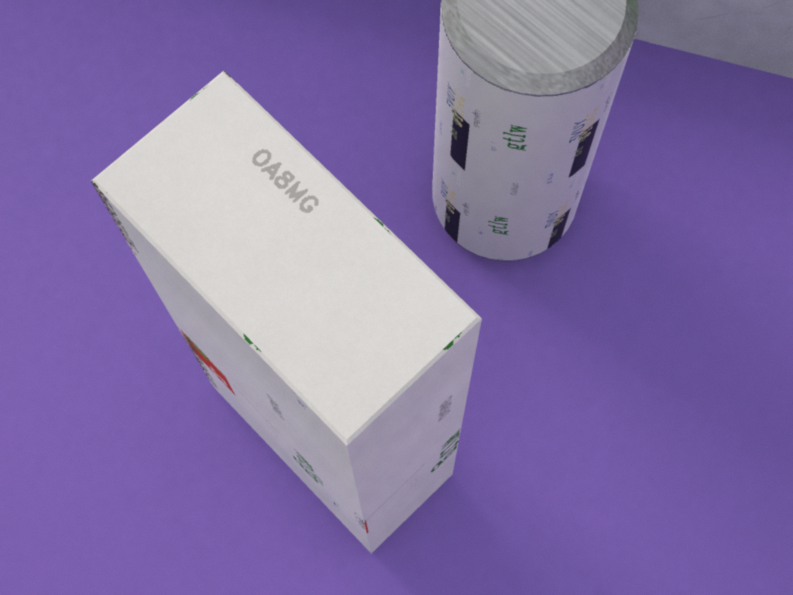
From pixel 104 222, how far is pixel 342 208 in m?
0.214

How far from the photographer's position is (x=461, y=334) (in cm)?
25.5

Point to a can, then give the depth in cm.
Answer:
(522, 115), 33.7 cm

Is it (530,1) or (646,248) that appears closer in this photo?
(530,1)

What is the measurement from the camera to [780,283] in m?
0.445

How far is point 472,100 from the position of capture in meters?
0.342

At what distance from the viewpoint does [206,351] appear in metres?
0.349

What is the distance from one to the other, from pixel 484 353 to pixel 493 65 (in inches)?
5.48

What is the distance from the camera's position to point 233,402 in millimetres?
411

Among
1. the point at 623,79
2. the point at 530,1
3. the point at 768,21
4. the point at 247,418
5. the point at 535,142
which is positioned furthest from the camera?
the point at 623,79

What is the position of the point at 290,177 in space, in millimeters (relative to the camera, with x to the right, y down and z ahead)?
(-23, -26, 266)

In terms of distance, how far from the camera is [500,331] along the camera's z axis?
440 millimetres

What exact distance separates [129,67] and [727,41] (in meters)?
0.226

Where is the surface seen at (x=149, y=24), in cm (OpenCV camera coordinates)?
(-9.6, -10.6, 48.1)

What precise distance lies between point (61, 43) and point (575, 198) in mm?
210

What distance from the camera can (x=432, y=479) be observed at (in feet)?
1.285

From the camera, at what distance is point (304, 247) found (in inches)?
10.26

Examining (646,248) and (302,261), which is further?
(646,248)
